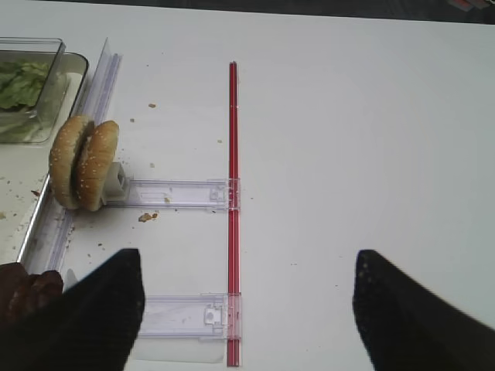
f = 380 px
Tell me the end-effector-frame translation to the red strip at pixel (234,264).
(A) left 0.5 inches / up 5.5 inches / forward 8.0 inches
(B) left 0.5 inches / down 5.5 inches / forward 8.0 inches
(B)
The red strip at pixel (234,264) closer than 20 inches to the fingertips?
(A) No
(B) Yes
(B)
